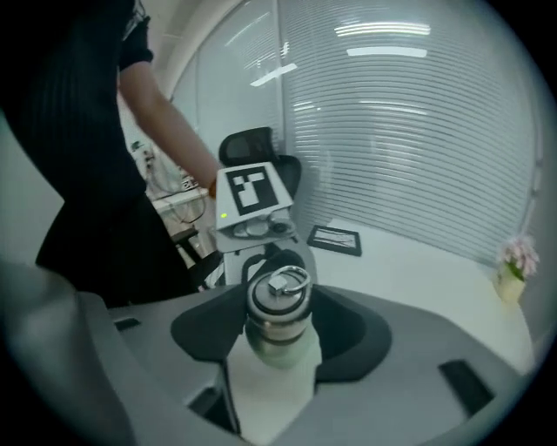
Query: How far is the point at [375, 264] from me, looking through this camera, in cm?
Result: Somewhere near 28.3 centimetres.
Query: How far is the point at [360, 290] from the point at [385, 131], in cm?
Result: Estimated: 47.8 centimetres.
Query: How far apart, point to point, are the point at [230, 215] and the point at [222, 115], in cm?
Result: It comes to 99.5 centimetres.
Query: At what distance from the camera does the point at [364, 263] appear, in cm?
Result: Maybe 29.1 centimetres.
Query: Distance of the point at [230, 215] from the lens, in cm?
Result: Roughly 13.0 centimetres.
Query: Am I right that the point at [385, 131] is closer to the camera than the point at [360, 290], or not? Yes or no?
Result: no
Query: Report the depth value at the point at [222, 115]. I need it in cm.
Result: The camera is 72.0 centimetres from the point at [222, 115].
